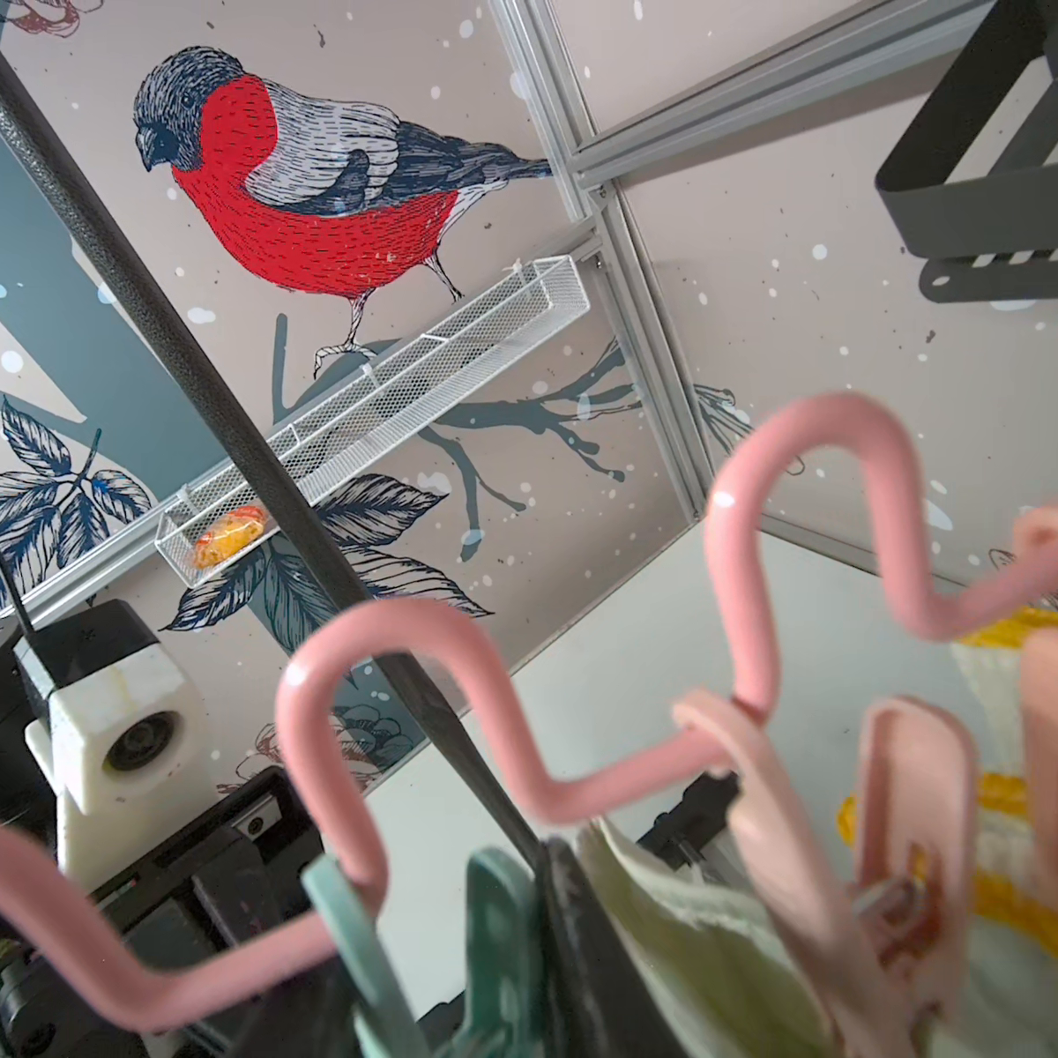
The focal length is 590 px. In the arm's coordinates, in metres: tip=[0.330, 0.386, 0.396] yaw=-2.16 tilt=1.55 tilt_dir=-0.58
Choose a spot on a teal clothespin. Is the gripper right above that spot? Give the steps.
Teal clothespin: pixel (356, 938)
Going straight down, the gripper lands at: (454, 862)
Offset right in the image ≈ -0.004 m
Offset up in the image ≈ -0.019 m
Image right, in the arm's axes = (cos(yaw), sin(yaw)) = (cos(-2.16), sin(-2.16)) = (-0.556, -0.831)
Image up, in the arm's axes = (-sin(yaw), cos(yaw)) = (0.831, -0.556)
Move = offset right × image right + offset up × image up = -0.004 × (-0.556, -0.831) + (-0.019) × (0.831, -0.556) = (-0.014, 0.014) m
Goal = tip + move = (0.330, 0.386) + (-0.014, 0.014) = (0.316, 0.400) m
Length of the move = √((-0.014)² + 0.014²) = 0.01980 m
Lined up (within 0.02 m)? 0.01980 < 0.02, so yes
